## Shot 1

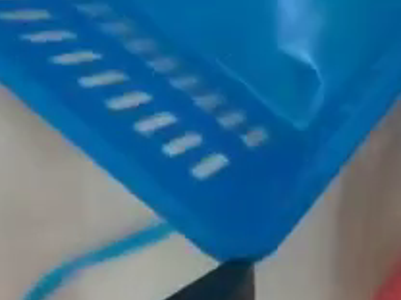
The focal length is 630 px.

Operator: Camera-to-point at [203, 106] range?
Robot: 15.7 centimetres
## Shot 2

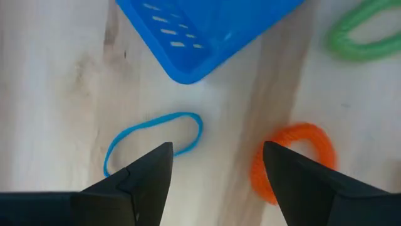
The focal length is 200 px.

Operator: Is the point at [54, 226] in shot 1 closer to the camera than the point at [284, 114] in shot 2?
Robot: no
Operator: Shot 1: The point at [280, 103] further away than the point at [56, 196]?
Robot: no
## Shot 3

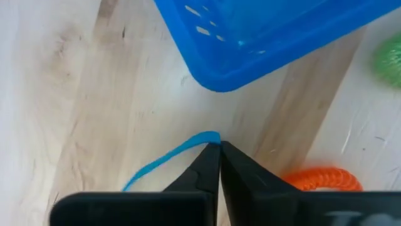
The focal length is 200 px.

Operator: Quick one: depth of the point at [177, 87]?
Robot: 10.4 centimetres
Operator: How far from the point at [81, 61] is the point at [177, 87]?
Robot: 5.3 centimetres
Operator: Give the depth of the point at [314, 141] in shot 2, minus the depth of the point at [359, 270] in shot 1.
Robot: -2.8 centimetres
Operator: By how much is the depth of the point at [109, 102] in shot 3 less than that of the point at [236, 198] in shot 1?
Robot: 2.5 centimetres
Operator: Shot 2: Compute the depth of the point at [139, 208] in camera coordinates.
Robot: 6.3 centimetres
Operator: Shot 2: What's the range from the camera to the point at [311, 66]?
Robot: 12.1 centimetres
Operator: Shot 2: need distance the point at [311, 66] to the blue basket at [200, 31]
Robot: 7.1 centimetres
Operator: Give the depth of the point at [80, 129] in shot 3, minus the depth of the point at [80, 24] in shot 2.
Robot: -2.6 centimetres
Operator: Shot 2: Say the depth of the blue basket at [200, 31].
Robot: 12.7 centimetres
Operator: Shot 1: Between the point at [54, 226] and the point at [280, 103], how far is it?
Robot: 7.3 centimetres
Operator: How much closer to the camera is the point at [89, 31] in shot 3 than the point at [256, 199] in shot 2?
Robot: 3.3 centimetres
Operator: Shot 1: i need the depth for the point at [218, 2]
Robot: 16.3 centimetres
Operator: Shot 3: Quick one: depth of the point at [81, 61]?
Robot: 10.7 centimetres
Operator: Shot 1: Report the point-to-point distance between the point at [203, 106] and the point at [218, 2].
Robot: 2.8 centimetres
